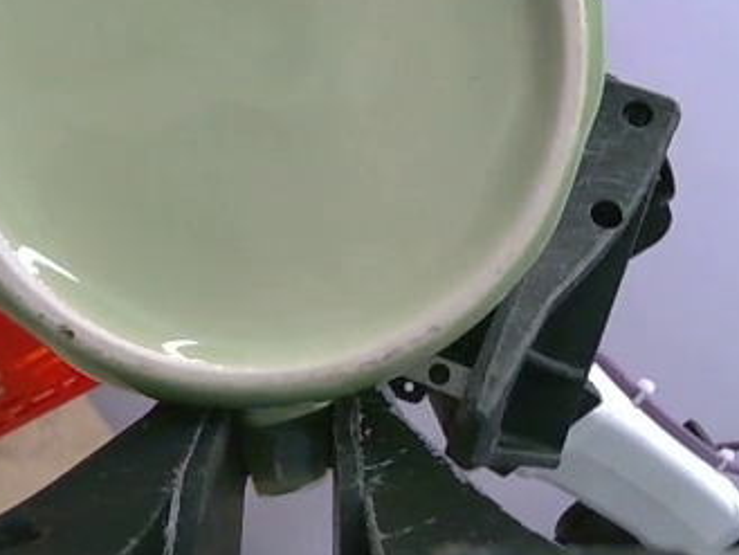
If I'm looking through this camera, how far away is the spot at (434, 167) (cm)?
10.1 cm
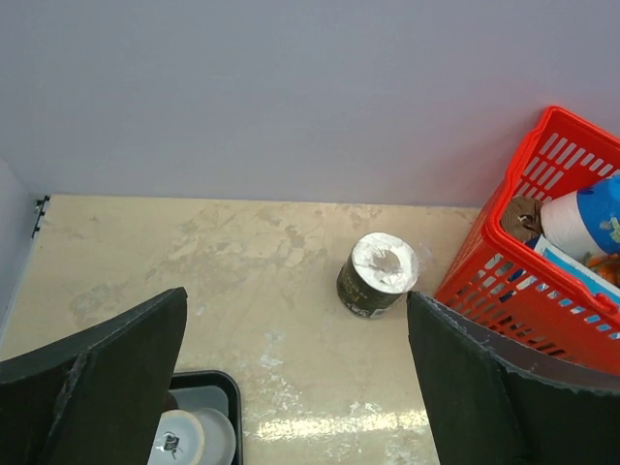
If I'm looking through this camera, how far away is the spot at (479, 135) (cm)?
61.6 cm
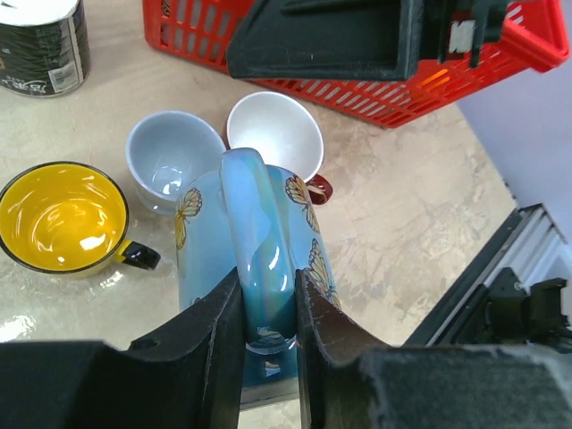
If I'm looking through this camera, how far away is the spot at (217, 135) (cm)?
32.3 cm
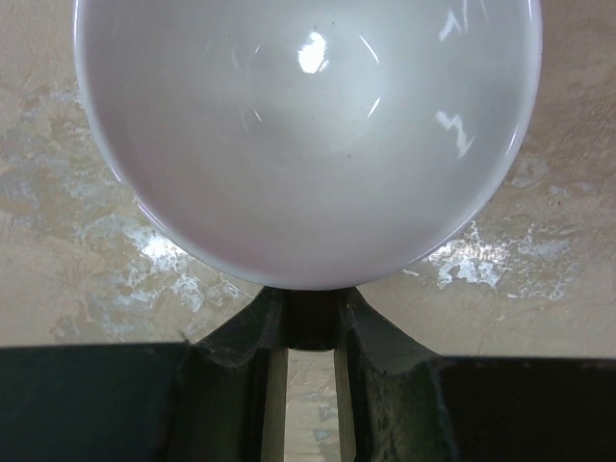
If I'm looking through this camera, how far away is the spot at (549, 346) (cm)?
19.2 cm
